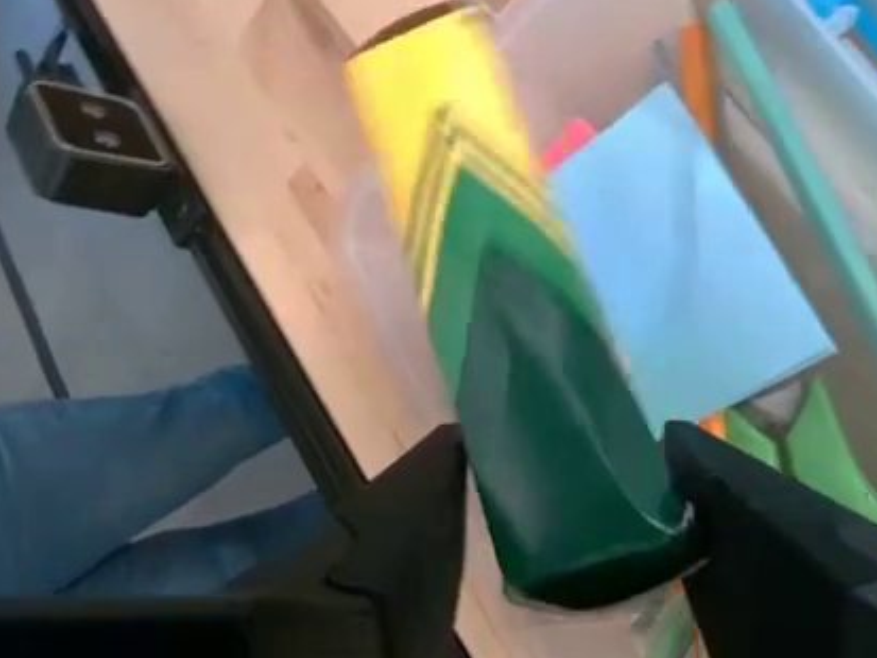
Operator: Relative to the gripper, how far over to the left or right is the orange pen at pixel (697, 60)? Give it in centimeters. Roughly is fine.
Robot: Right 4 centimeters.
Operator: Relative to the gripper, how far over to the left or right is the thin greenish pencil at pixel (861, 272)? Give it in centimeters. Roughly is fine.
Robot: Right 7 centimeters.
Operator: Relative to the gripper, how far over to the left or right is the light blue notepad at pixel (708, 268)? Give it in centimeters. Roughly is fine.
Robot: Right 4 centimeters.
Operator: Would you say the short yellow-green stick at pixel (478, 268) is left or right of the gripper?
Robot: Left.
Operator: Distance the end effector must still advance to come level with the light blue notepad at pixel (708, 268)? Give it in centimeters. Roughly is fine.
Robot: 6 centimeters.
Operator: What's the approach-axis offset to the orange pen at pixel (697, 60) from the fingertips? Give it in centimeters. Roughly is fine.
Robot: 9 centimeters.
